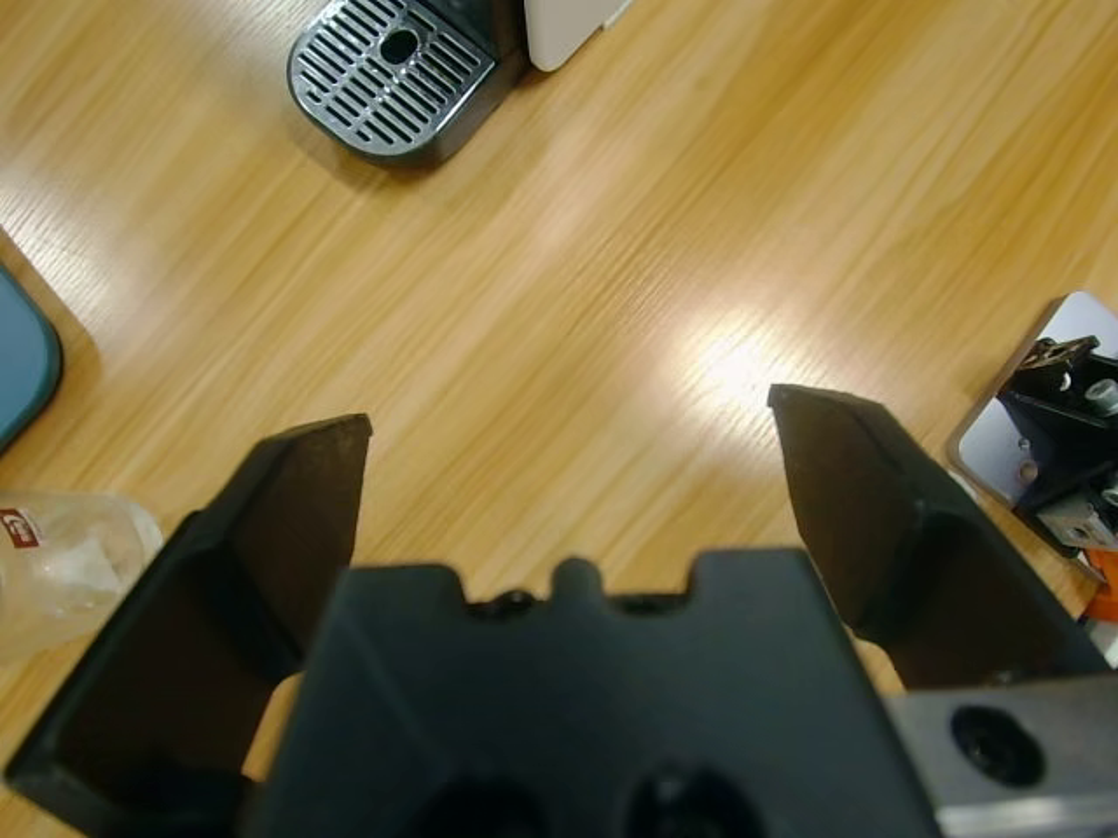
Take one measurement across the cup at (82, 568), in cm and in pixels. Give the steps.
True size ≈ 6.3 cm
Endpoints: (82, 493), (82, 636)
Size in pixels = 636 − 493 = 143 px
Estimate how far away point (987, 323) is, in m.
0.261
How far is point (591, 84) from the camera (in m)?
0.265
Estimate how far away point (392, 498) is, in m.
0.259
